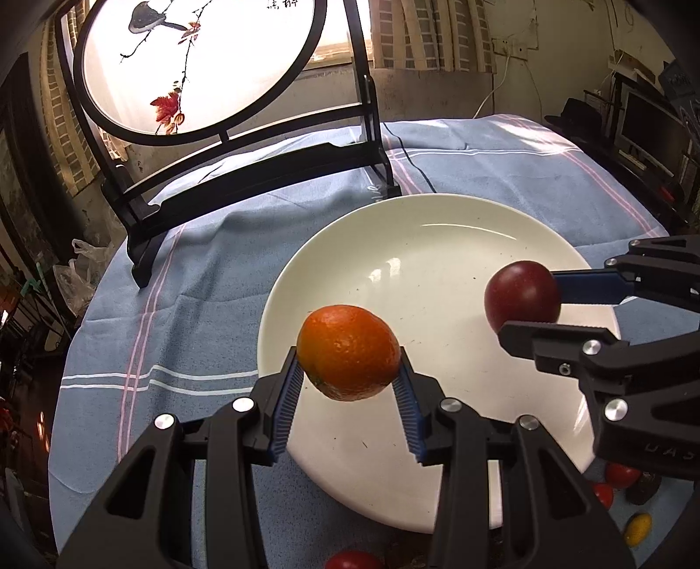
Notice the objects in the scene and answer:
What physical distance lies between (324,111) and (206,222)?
0.700ft

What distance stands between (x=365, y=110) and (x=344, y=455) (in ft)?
1.046

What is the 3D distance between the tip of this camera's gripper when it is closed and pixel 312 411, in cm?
4.2

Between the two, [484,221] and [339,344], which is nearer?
[339,344]

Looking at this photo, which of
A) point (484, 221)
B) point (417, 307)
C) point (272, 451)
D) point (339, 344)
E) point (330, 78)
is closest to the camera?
point (272, 451)

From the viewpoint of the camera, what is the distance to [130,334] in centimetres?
22.1

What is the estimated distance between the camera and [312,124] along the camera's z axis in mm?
260

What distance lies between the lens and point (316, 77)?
714 millimetres

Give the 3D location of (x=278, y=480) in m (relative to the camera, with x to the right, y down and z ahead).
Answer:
(-0.041, 0.116, 0.128)

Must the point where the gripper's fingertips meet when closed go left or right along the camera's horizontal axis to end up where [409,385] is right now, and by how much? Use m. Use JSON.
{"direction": "right", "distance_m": 0.023}

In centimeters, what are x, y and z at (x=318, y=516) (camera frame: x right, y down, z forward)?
(-1.6, 13.0, 11.1)

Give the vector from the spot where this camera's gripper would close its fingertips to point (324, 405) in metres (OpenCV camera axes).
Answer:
(-0.012, 0.035, 0.019)

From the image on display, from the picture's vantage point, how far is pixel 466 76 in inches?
27.55

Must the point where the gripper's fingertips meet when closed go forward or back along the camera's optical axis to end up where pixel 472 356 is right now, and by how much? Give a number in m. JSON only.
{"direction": "forward", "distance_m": 0.028}

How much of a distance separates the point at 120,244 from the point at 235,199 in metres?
0.894

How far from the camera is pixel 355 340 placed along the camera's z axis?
9.3cm

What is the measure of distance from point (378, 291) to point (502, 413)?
0.413ft

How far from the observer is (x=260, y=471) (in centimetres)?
13.2

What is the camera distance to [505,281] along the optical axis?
4.20 inches

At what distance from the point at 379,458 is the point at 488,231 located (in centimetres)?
20.4

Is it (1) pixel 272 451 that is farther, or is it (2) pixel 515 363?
(2) pixel 515 363

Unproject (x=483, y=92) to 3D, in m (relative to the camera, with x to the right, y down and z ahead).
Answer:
(0.533, -0.758, 0.734)

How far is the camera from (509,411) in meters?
0.129

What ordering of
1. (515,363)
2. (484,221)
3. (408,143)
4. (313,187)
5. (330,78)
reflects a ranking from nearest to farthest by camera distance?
(515,363), (484,221), (313,187), (408,143), (330,78)

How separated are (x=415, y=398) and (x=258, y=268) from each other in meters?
0.214

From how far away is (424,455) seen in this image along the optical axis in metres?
0.063

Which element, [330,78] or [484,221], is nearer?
[484,221]
